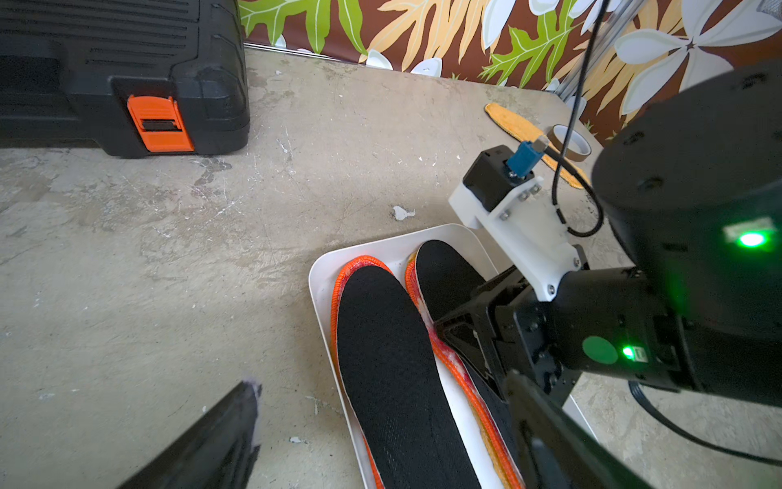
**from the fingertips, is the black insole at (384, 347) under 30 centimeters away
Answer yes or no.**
yes

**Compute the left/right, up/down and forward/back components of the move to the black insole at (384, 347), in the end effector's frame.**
0.3 centimeters left; 8.5 centimeters down; 10.0 centimeters forward

